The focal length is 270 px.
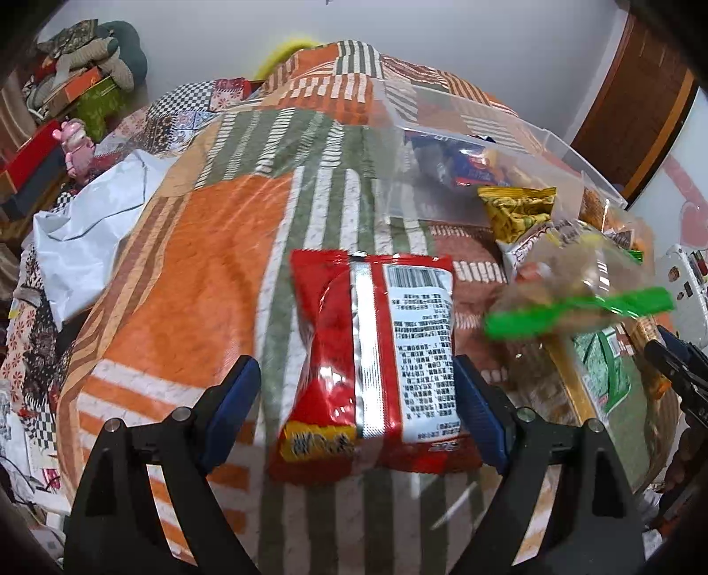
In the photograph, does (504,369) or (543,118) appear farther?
(543,118)

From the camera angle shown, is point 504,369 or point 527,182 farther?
point 527,182

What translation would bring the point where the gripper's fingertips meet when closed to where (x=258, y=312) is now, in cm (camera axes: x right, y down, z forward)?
(-5.0, -2.1, 0.5)

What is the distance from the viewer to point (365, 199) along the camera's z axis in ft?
0.677

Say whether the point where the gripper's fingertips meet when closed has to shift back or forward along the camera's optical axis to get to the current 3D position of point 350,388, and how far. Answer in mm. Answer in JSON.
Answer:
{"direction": "back", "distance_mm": 40}

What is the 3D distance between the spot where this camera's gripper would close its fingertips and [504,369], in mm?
85

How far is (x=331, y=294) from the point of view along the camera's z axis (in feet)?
0.359

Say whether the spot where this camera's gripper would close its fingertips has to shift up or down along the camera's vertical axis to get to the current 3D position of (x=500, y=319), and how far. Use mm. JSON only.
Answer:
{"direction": "up", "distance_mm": 20}

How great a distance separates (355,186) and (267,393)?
166 mm

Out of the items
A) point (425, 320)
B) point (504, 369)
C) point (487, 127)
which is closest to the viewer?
point (425, 320)

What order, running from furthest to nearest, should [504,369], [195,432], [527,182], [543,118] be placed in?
[543,118] > [527,182] > [504,369] > [195,432]

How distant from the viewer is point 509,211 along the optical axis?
162 millimetres

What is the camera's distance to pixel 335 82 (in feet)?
1.382

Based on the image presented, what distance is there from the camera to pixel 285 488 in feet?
0.305

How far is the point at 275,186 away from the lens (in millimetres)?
205

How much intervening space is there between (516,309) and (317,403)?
0.088 m

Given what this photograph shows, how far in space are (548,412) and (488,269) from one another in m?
0.107

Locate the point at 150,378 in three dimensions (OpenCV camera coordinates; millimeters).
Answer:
(-113, 51, 112)

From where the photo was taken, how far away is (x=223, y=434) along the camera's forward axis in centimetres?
7.0

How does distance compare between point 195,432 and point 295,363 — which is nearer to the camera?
point 195,432

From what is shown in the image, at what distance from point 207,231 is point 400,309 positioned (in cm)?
16.6

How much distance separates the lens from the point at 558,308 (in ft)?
0.280

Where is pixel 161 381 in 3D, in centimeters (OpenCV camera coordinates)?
(-10.5, 5.2, 11.3)

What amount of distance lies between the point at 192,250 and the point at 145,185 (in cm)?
38.1

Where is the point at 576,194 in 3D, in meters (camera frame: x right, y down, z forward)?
(0.181, -0.074, 0.158)

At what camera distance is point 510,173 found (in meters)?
0.157

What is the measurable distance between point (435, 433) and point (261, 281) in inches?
4.57
